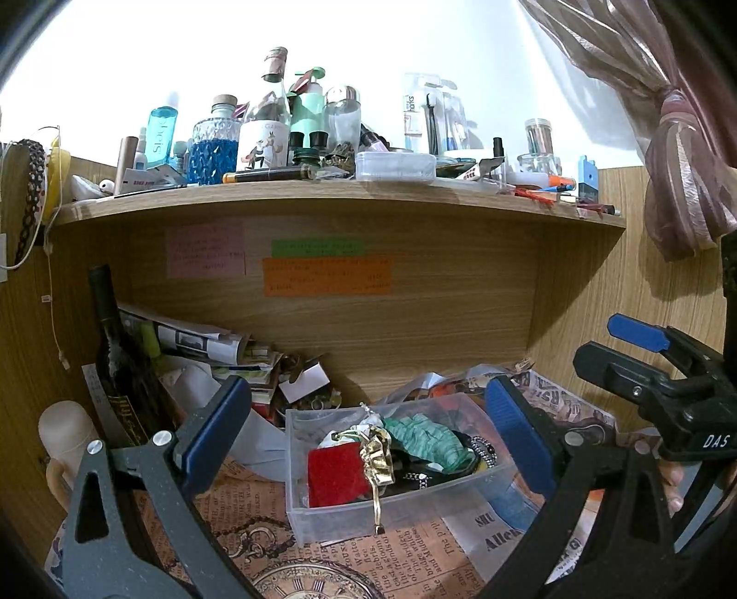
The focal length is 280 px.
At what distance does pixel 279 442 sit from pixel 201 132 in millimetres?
399

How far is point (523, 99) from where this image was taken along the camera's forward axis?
1.408 feet

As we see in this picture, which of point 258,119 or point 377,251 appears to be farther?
point 377,251

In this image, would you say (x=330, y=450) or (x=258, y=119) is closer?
(x=258, y=119)

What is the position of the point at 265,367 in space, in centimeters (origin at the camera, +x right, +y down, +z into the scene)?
(-14.0, 9.4, 36.0)

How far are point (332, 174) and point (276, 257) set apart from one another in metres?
0.238

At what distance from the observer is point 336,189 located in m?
0.210

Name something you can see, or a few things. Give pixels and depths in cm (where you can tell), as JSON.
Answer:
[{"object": "clear plastic box", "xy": [323, 516]}, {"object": "curtain", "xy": [682, 175]}, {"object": "small white box", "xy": [304, 383], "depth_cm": 39.7}, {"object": "wooden shelf", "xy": [323, 194], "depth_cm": 21.0}, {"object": "dark wine bottle", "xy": [115, 350]}, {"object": "green scrunchie", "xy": [429, 440], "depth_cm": 28.0}]

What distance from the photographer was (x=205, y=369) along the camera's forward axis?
302 millimetres

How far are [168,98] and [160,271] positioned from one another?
0.279 meters

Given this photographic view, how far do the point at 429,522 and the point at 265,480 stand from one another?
7.78 inches

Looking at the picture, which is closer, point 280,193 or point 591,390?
point 280,193

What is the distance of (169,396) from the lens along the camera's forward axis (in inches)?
9.68

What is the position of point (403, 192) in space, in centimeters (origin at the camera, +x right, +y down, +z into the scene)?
(2.9, -8.7, 22.0)

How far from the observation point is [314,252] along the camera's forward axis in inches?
16.92

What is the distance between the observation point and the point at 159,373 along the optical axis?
25.6cm

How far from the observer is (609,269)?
325 millimetres

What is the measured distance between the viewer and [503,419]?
88mm
